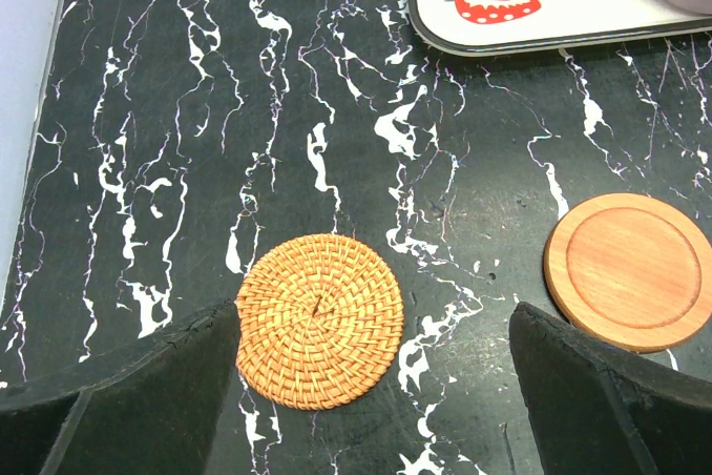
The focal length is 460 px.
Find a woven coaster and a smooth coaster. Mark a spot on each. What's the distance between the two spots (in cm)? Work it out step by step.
Woven coaster: at (319, 321), depth ≈ 25.0 cm
Smooth coaster: at (633, 269), depth ≈ 24.4 cm
Gap across the image ≈ 17.3 cm
Depth gap = 25.0 − 24.4 = 0.6 cm
Total distance = √(gap across the image² + depth gap²) = √(17.3² + 0.6²) = 17.3 cm
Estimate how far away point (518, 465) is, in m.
0.222
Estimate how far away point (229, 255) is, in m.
0.276
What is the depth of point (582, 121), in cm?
28.7
